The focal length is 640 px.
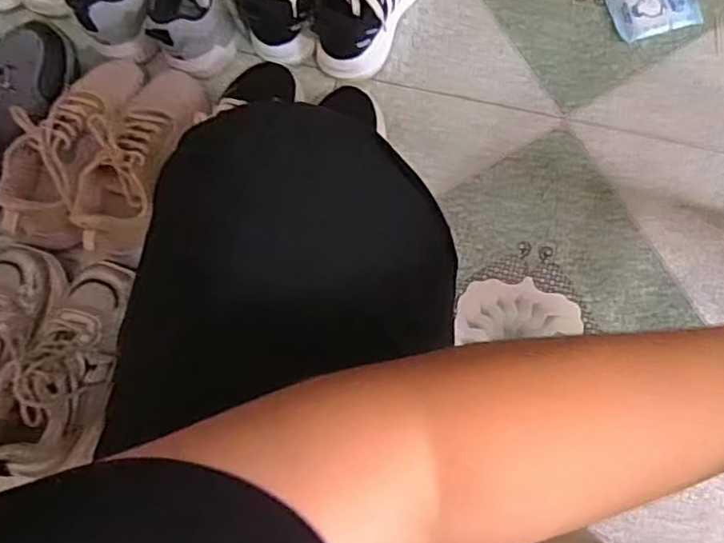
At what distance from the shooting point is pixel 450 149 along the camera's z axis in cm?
81.3

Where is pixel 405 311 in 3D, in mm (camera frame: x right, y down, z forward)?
(33, 27, 439)

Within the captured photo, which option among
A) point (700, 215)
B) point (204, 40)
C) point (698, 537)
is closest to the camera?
point (698, 537)

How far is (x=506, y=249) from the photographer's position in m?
0.771

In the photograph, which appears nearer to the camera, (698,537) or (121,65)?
(698,537)

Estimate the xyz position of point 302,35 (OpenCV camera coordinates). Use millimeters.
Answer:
(-66, -298, 838)

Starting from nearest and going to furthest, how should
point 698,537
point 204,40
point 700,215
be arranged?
point 698,537, point 700,215, point 204,40

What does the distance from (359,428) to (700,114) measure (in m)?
0.728

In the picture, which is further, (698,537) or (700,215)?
(700,215)

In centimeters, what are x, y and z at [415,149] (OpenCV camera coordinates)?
(7.5, -15.7, 82.1)

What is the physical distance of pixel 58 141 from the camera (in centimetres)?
82.7

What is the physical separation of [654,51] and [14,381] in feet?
2.722

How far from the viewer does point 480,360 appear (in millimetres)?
242

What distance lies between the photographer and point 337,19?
80.5cm

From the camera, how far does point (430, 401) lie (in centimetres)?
23.0

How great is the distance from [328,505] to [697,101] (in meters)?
0.764

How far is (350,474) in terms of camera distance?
208 mm

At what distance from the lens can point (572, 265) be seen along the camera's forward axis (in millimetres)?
747

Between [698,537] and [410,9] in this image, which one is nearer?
[698,537]

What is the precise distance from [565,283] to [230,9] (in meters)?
0.548

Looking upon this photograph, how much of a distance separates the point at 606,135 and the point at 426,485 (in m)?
0.666

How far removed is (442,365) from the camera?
243 millimetres

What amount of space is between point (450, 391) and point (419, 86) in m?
0.673
